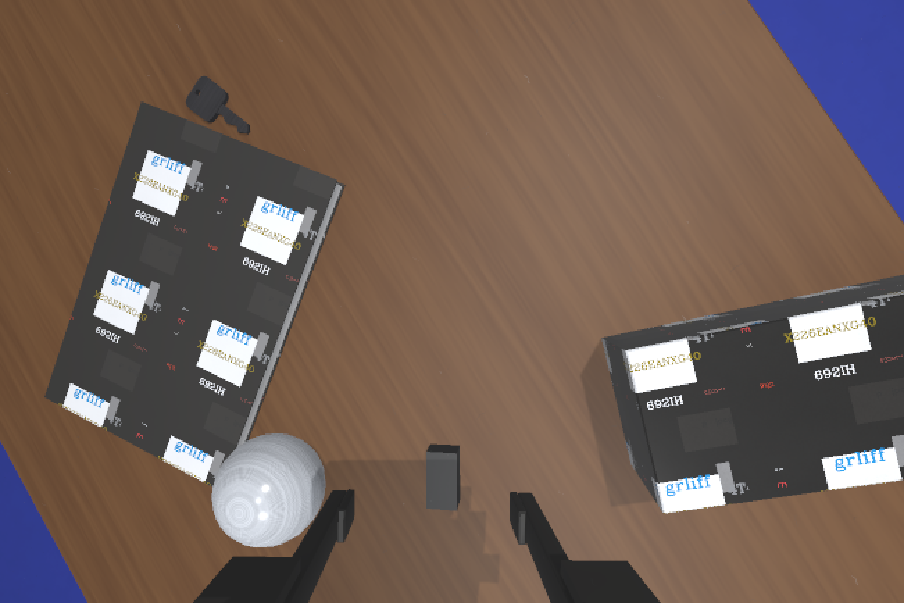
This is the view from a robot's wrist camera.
[INFO] the box located at <831, 388> horizontal side vs hand: right
[INFO] the book offset from gripper (L/R): left by 16.9 cm
[INFO] the ball vs the key nearest fingers: the ball
[INFO] pixel <774, 395> lateral side relative to the gripper: right
[INFO] closest to end effector among pixel <84, 409> and the block located at <443, 477>: the block located at <443, 477>
